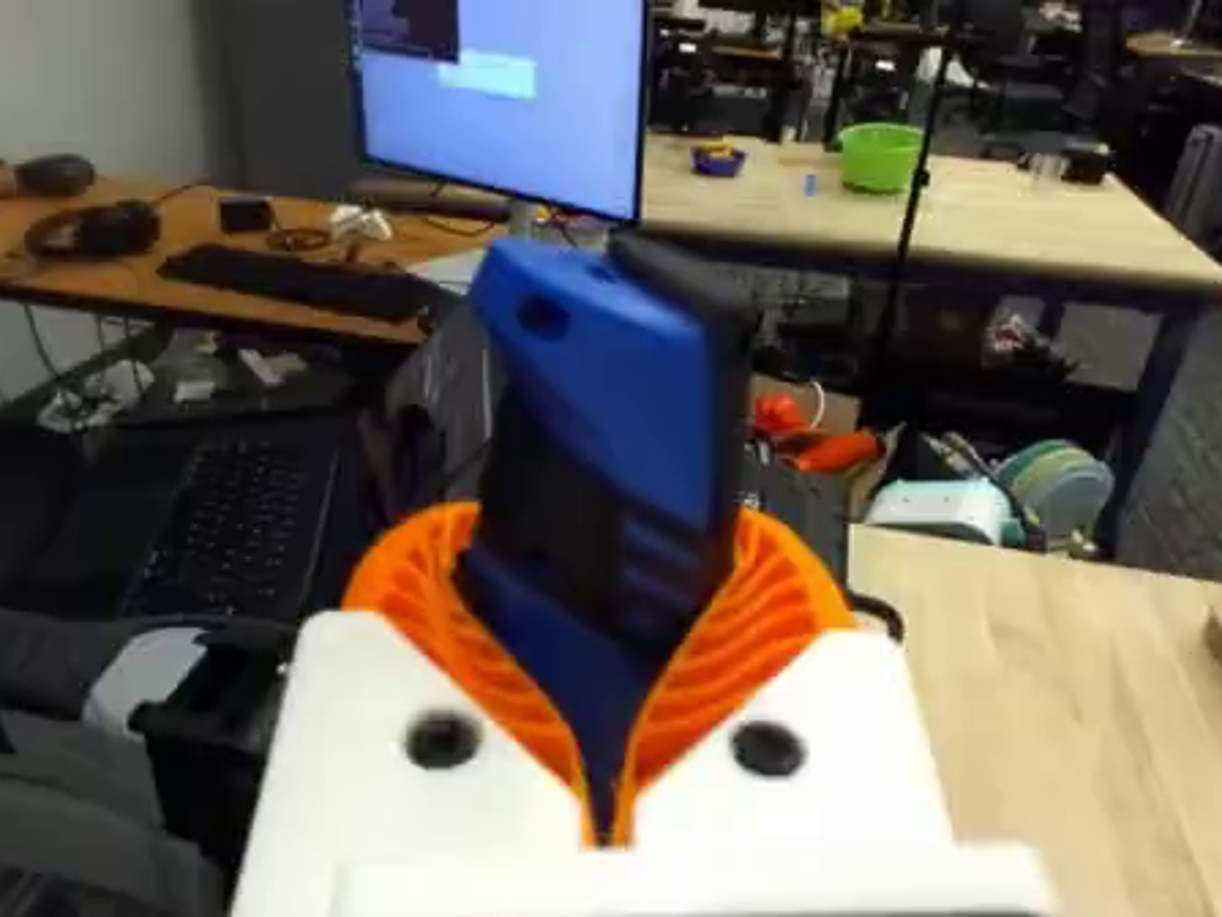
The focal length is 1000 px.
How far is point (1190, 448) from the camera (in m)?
3.315
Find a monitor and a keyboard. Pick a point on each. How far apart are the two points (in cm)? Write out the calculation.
Monitor: pixel (500, 83), depth ~ 166.7 cm
Keyboard: pixel (380, 296), depth ~ 175.4 cm
Difference across the image ~ 40.4 cm
Depth difference = 175.4 - 166.7 = 8.7 cm
Straight-line distance = sqrt(difference across the image**2 + depth difference**2) = sqrt(40.4**2 + 8.7**2) = 41.3 cm
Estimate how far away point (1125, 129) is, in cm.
583.7
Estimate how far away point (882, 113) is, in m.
3.187
